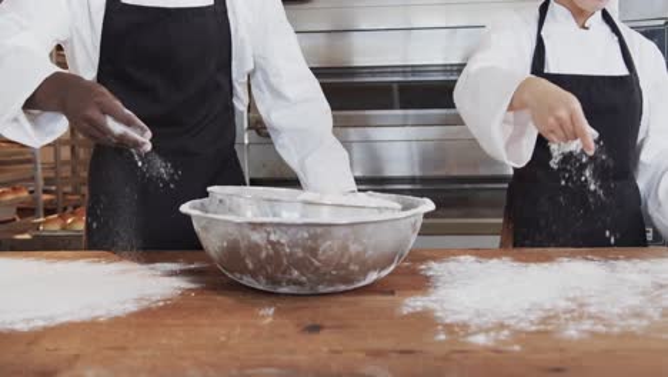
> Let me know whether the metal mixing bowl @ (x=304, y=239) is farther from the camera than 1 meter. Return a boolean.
true
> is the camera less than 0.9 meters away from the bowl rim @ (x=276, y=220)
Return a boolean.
false
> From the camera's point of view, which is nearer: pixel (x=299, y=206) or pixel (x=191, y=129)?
pixel (x=299, y=206)
